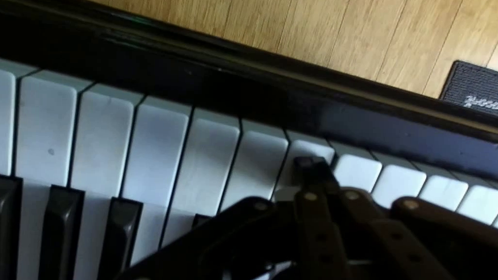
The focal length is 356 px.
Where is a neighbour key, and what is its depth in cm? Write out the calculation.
Location: (357, 172)
Endpoints: (334, 162), (379, 175)
Size in the image = √((379 − 334)² + (175 − 162)²) = 47 px
Physical size ≈ 2.2 cm
Depth = focal length × physical size ÷ size in the image = 356 × 2.2 ÷ 47 = 16.7 cm
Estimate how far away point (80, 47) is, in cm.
15.6
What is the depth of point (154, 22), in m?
0.203
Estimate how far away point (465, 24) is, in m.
0.832
